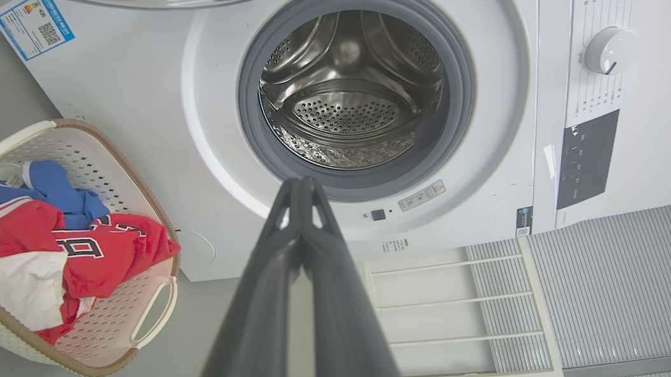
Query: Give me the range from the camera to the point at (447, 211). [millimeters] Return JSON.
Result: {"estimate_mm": 551}
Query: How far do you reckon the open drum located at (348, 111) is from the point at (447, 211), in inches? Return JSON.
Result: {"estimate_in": 9.4}
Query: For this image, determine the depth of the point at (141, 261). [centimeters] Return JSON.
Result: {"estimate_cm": 47.3}
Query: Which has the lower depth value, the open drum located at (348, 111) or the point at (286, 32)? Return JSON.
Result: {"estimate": "point at (286, 32)"}
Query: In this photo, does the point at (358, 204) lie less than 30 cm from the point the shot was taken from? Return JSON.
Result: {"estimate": false}
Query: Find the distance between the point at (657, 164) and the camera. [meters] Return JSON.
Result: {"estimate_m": 0.517}
